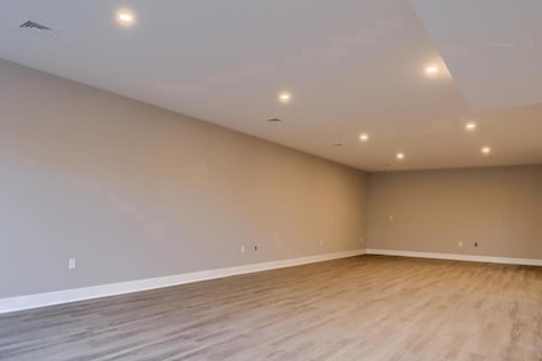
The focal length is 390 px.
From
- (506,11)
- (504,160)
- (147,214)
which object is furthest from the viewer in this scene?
(504,160)

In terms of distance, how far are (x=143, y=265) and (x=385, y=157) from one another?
657 cm

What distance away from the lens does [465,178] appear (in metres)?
11.1

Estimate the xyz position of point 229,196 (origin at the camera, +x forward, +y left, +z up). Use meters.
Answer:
(7.00, 0.75, -0.31)

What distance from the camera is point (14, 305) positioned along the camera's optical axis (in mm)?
4100

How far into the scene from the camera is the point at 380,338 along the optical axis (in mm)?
3476

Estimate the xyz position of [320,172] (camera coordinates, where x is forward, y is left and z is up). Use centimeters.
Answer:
(992, -123, 18)

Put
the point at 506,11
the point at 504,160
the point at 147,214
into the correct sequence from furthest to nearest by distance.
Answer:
the point at 504,160 > the point at 147,214 > the point at 506,11

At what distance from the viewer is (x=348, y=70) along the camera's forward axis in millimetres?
4288

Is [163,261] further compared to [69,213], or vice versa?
[163,261]

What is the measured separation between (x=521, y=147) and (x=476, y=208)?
3.25 meters

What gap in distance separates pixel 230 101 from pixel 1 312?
3.67 metres

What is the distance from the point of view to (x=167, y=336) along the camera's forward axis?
3.33 m

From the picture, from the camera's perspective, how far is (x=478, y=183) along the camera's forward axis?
1095 centimetres

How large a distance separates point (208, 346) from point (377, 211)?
9952 millimetres

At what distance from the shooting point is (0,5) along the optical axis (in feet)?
10.4

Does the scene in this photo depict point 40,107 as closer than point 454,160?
Yes

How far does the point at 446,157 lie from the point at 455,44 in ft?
23.6

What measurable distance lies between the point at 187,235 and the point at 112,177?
1.54 metres

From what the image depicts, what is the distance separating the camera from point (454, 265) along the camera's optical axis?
9.60m

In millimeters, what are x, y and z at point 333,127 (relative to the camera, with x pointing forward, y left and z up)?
(6833, -1061, 875)

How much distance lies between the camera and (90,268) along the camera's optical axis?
481cm

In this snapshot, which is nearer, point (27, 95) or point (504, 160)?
point (27, 95)
